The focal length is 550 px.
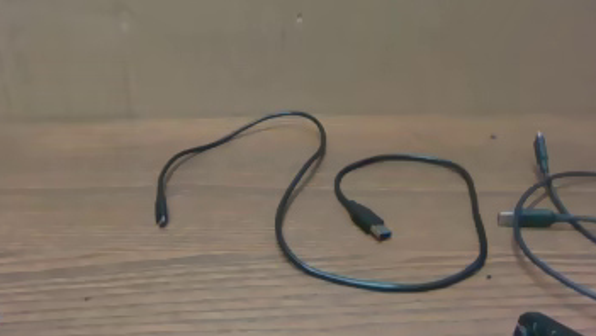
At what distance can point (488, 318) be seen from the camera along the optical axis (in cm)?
35.7

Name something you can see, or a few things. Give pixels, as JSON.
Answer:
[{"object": "cables", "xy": [369, 221]}]

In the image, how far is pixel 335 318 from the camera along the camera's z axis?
354mm

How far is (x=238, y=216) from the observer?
451 millimetres

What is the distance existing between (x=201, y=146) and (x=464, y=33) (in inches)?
11.87

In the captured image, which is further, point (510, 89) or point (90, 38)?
point (510, 89)

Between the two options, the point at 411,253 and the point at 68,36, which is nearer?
the point at 411,253

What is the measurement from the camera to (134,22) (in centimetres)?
58.0

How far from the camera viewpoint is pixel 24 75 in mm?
604

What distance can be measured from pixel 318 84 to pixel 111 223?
0.932 feet

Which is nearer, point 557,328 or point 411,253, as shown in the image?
point 557,328

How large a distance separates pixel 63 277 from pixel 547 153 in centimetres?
41.8

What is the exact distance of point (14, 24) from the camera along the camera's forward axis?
57.7 centimetres

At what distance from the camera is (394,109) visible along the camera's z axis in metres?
0.633

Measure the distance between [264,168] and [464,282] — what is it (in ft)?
0.690

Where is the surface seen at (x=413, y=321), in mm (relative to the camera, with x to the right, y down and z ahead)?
(70, 94, 353)

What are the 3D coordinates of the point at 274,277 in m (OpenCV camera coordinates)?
(-0.017, 0.075, 0.387)

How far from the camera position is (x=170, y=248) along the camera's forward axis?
414 mm
